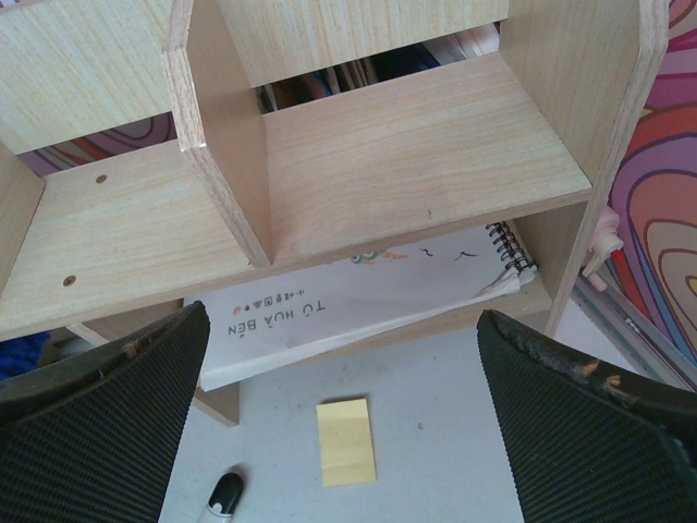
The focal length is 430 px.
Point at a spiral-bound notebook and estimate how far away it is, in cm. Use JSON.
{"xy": [274, 321], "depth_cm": 35.5}
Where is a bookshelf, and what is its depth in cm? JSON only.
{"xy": [516, 133], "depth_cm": 26.5}
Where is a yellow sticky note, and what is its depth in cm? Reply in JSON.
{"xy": [344, 422], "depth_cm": 43.4}
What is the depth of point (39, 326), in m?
0.261
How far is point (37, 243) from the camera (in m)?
0.298
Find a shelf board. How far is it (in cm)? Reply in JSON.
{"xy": [443, 149], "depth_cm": 26.9}
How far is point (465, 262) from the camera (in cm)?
34.5
